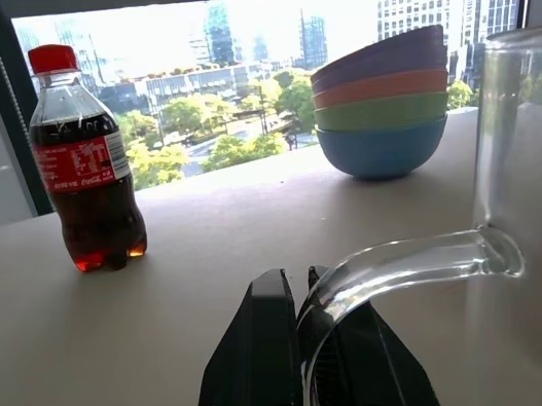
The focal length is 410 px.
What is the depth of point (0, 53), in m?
0.750
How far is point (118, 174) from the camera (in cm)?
28.7
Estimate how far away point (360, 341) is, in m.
0.068
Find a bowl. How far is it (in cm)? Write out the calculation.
Pixel: (353, 151)
Opposite edges: (326, 156), (437, 145)
Span in pixels = √((437 - 326)² + (156 - 145)²) = 112 px
Actual span ≈ 10.7 cm
Distance = focal length × actual span / span in pixels = 410 × 10.7 / 112 = 39.2 cm
